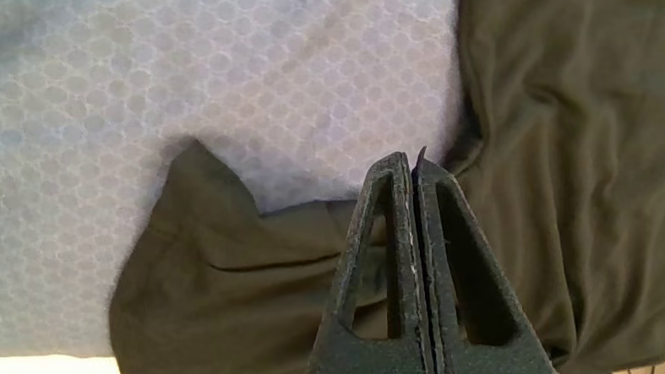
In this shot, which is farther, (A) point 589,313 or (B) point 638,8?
(A) point 589,313

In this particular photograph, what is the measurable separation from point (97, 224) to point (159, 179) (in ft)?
0.10

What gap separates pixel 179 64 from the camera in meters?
0.20

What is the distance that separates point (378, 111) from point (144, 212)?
102 millimetres

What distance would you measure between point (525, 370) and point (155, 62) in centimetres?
16.2

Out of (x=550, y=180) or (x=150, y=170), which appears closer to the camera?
(x=150, y=170)

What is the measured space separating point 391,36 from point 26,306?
190mm

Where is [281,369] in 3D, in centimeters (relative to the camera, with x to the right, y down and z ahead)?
(-2.6, 9.4, 28.3)

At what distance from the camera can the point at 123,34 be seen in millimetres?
188

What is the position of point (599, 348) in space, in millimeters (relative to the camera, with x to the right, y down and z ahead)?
(170, 103, 339)

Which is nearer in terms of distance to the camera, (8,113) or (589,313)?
(8,113)

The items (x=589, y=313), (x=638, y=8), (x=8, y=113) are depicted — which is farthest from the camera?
(x=589, y=313)

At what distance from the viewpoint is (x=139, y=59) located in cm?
19.2

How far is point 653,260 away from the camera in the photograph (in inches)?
12.00

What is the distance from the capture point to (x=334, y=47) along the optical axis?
21.3 cm

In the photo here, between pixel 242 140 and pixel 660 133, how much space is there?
8.10 inches

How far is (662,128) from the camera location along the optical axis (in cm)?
26.7

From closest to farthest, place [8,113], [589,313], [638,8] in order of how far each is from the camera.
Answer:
[8,113], [638,8], [589,313]

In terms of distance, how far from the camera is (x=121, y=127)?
0.20 meters

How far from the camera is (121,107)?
0.647ft

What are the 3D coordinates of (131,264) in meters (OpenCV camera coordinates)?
(-0.081, 0.032, 0.226)

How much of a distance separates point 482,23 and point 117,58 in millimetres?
142

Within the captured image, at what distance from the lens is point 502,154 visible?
0.25 metres
